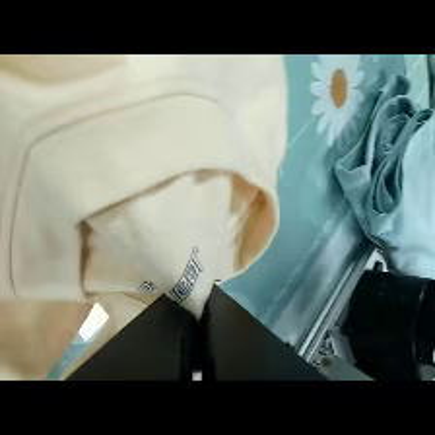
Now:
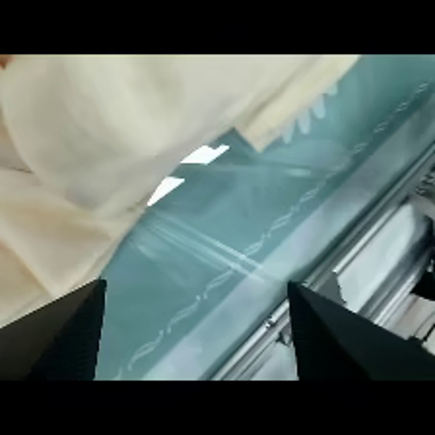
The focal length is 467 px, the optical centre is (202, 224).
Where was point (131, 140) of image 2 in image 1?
out of view
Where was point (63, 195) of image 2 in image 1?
out of view
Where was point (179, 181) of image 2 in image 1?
out of view
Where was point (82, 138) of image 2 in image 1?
out of view
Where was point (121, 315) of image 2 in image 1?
out of view
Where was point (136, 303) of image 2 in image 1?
out of view
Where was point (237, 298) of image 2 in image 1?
out of view
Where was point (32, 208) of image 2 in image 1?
out of view
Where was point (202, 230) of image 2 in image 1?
out of view
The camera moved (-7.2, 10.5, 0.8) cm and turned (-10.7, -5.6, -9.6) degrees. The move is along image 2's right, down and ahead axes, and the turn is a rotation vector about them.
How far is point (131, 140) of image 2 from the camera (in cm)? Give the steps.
Match in image 1: out of view, so can't triangulate
Depth: about 24.9 cm
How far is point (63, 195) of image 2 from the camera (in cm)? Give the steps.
Match in image 1: out of view, so can't triangulate
Depth: about 23.3 cm
